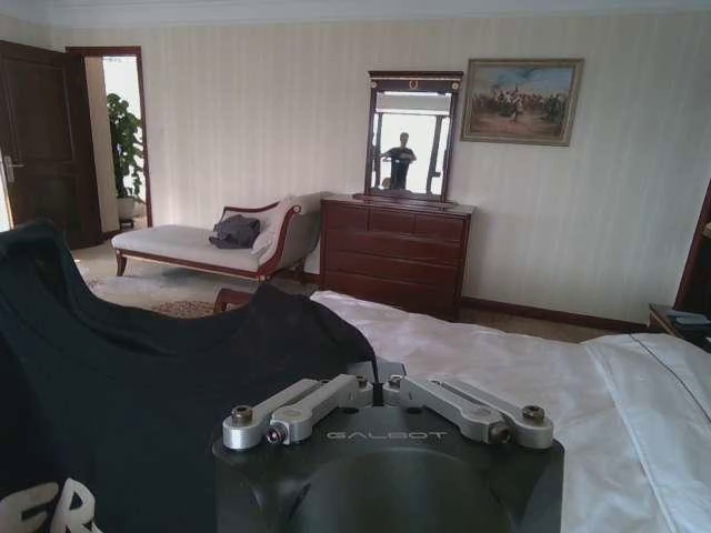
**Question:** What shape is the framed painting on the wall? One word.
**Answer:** Rectangular

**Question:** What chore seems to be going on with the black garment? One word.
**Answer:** Laundry

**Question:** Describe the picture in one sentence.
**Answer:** A gripper marked GALBOT is beside a black garment and a bed with white bedding, in a room with a chaise, a wooden dresser with a mirror, a framed painting and an open door.

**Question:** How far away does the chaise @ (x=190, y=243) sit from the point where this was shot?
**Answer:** 3.80 metres

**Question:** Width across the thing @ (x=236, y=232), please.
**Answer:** 0.29 metres

